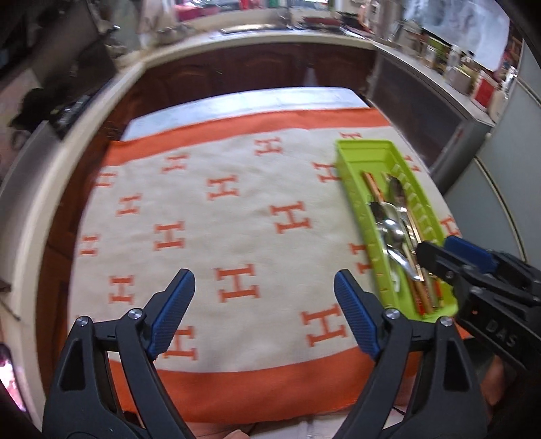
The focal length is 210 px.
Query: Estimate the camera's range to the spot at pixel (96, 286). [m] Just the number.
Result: 0.228
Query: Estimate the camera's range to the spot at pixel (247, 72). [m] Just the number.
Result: 0.772
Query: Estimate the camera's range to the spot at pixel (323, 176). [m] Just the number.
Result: 0.318
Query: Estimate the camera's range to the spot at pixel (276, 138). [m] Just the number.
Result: 0.370
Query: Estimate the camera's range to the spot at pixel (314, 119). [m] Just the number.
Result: 0.408
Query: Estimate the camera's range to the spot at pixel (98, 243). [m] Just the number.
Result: 0.266
